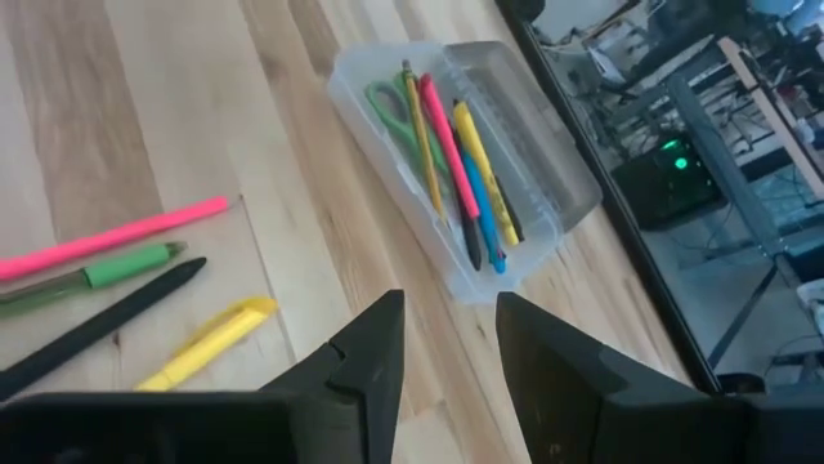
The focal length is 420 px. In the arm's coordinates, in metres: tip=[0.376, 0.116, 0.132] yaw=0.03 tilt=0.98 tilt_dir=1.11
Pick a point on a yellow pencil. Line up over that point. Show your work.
Yellow pencil: pixel (419, 123)
Going straight down, the gripper lands at: (268, 376)
Gap right in the picture ≈ 0.088 m
Gap up in the picture ≈ 0.207 m
Picture right, in the arm's axes = (cos(yaw), sin(yaw)) = (cos(0.03), sin(0.03)) = (1.000, 0.030)
Picture up, in the arm's axes = (-sin(yaw), cos(yaw)) = (-0.030, 1.000)
Move = gap right * picture right + gap up * picture up = 0.088 * (1.000, 0.030) + 0.207 * (-0.030, 1.000) = (0.082, 0.210) m
Target = tip + move = (0.376, 0.116) + (0.082, 0.210) = (0.458, 0.326) m
Distance to move = sqrt(0.082^2 + 0.210^2) = 0.225 m
Lined up before moving (within 0.02 m)? 0.225 >= 0.02, so no
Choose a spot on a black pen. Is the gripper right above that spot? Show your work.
Black pen: pixel (81, 337)
Going straight down, the gripper lands at: (268, 376)
Gap right in the picture ≈ -0.084 m
Gap up in the picture ≈ 0.008 m
Picture right, in the arm's axes = (cos(yaw), sin(yaw)) = (cos(0.03), sin(0.03)) = (1.000, 0.030)
Picture up, in the arm's axes = (-sin(yaw), cos(yaw)) = (-0.030, 1.000)
Move = gap right * picture right + gap up * picture up = -0.084 * (1.000, 0.030) + 0.008 * (-0.030, 1.000) = (-0.084, 0.005) m
Target = tip + move = (0.376, 0.116) + (-0.084, 0.005) = (0.292, 0.121) m
Distance to move = sqrt((-0.084)^2 + 0.005^2) = 0.084 m
Lined up (within 0.02 m)? 0.084 >= 0.02, so no
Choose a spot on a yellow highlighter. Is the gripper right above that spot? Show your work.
Yellow highlighter: pixel (245, 316)
Going straight down, the gripper lands at: (268, 376)
Gap right in the picture ≈ -0.019 m
Gap up in the picture ≈ 0.027 m
Picture right, in the arm's axes = (cos(yaw), sin(yaw)) = (cos(0.03), sin(0.03)) = (1.000, 0.030)
Picture up, in the arm's axes = (-sin(yaw), cos(yaw)) = (-0.030, 1.000)
Move = gap right * picture right + gap up * picture up = -0.019 * (1.000, 0.030) + 0.027 * (-0.030, 1.000) = (-0.020, 0.026) m
Target = tip + move = (0.376, 0.116) + (-0.020, 0.026) = (0.356, 0.142) m
Distance to move = sqrt((-0.020)^2 + 0.026^2) = 0.033 m
Lined up (within 0.02 m)? 0.033 >= 0.02, so no
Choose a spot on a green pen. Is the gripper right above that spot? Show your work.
Green pen: pixel (119, 268)
Going straight down, the gripper lands at: (268, 376)
Gap right in the picture ≈ -0.079 m
Gap up in the picture ≈ 0.039 m
Picture right, in the arm's axes = (cos(yaw), sin(yaw)) = (cos(0.03), sin(0.03)) = (1.000, 0.030)
Picture up, in the arm's axes = (-sin(yaw), cos(yaw)) = (-0.030, 1.000)
Move = gap right * picture right + gap up * picture up = -0.079 * (1.000, 0.030) + 0.039 * (-0.030, 1.000) = (-0.080, 0.037) m
Target = tip + move = (0.376, 0.116) + (-0.080, 0.037) = (0.296, 0.153) m
Distance to move = sqrt((-0.080)^2 + 0.037^2) = 0.088 m
Lined up (within 0.02 m)? 0.088 >= 0.02, so no
